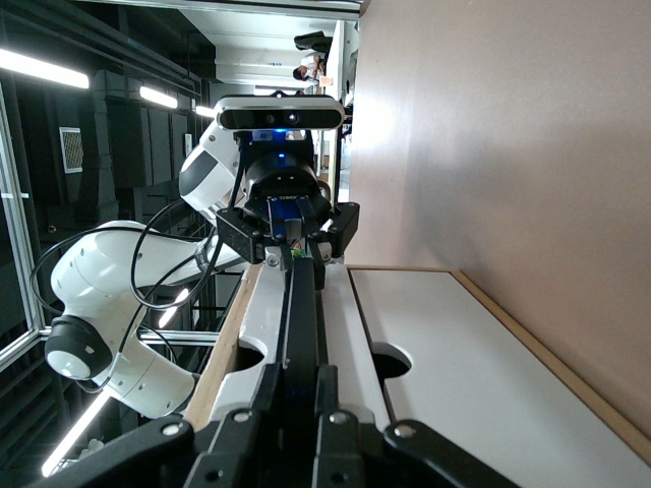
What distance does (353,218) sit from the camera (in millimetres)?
323

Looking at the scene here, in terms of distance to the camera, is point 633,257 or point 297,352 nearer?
point 297,352

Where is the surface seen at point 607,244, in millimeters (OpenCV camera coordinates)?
(142, -1, 198)

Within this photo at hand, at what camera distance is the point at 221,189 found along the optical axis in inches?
16.62

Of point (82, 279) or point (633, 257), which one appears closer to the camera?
point (633, 257)

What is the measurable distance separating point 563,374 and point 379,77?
78.4 centimetres

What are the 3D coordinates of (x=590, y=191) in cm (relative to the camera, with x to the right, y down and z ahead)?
(14.2, -2.9, 21.2)

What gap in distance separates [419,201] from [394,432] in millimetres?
449

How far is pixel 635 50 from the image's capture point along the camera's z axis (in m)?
0.19

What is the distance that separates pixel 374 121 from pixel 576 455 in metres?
0.83

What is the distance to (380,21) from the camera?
856mm

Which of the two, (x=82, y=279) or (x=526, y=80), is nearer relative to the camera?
(x=526, y=80)

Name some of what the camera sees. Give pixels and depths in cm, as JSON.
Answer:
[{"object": "bar", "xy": [300, 316], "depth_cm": 18.7}, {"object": "white panel", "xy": [458, 356], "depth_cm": 22.4}]

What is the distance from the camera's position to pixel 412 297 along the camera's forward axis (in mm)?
306

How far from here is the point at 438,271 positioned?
14.59 inches

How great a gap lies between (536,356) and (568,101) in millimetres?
153

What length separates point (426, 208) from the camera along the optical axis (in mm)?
500

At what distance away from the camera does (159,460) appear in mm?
100
